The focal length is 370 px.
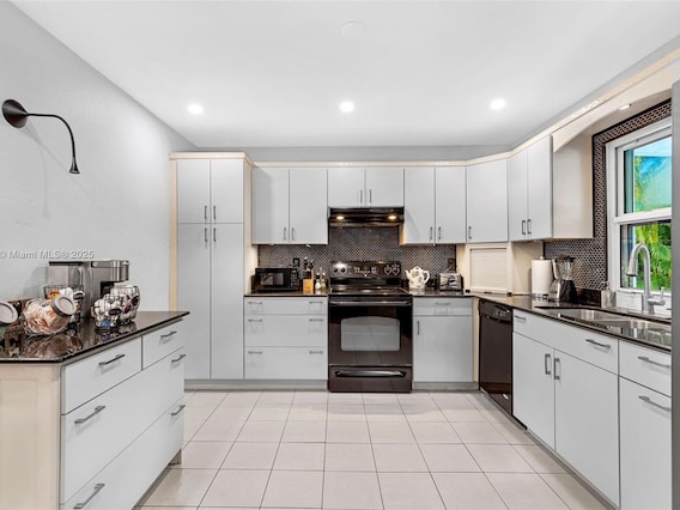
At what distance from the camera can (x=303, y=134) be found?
371cm

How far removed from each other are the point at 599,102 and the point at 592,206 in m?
0.85

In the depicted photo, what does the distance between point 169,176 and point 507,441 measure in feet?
11.7

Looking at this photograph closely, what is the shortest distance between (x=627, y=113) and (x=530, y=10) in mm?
1193

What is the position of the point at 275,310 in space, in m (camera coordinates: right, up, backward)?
(-0.62, -0.54, -3.58)

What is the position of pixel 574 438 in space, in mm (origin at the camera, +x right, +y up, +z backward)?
(1281, -1010, -2112)

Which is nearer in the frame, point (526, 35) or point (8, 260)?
point (8, 260)

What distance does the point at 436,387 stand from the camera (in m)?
3.66

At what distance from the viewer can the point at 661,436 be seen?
155 centimetres

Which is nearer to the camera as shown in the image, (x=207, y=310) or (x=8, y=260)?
(x=8, y=260)

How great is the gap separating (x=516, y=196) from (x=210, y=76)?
2.80 m

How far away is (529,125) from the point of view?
11.7 ft

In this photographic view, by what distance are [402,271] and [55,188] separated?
323 cm

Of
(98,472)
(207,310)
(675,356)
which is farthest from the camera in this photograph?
(207,310)

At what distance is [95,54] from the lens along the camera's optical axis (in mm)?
2226

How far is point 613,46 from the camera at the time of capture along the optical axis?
227 centimetres

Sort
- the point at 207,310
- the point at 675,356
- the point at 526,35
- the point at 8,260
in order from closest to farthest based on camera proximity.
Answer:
the point at 675,356 → the point at 8,260 → the point at 526,35 → the point at 207,310

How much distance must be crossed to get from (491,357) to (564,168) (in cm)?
166

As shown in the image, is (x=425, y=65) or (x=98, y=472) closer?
(x=98, y=472)

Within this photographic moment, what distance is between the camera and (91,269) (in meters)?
2.02

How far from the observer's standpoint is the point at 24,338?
145 centimetres

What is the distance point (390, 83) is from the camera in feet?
8.79

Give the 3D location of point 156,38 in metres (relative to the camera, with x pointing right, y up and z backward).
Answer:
(-1.05, 1.24, -2.09)
